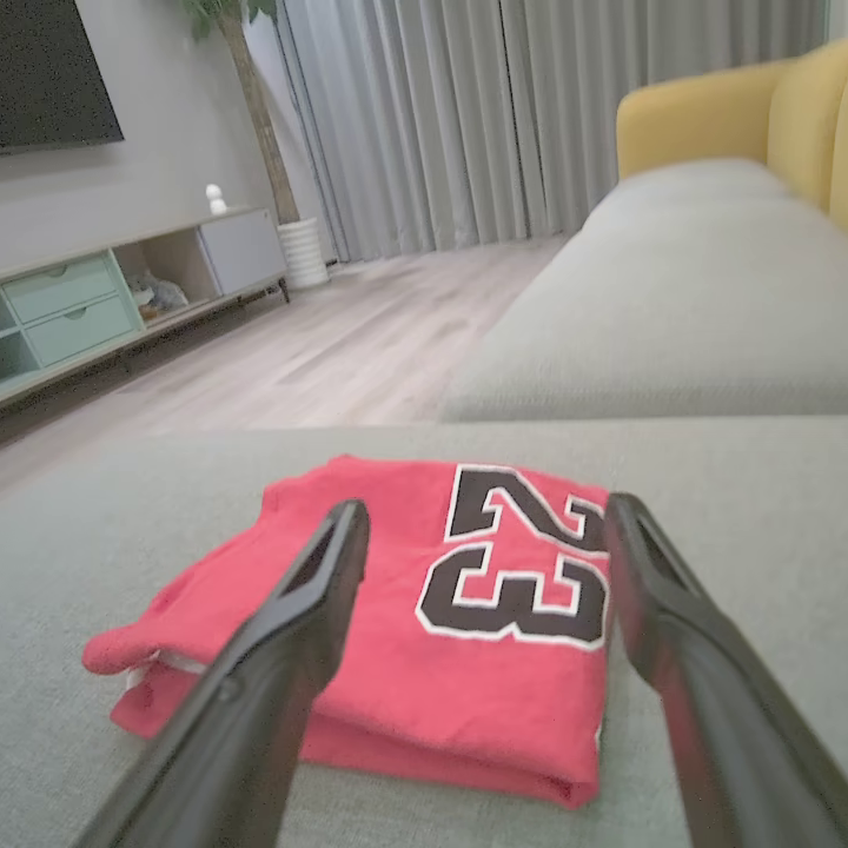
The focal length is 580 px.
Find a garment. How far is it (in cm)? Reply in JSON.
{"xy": [458, 704], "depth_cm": 20.1}
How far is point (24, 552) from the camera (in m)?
0.414
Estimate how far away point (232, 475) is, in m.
0.462
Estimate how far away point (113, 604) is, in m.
0.331
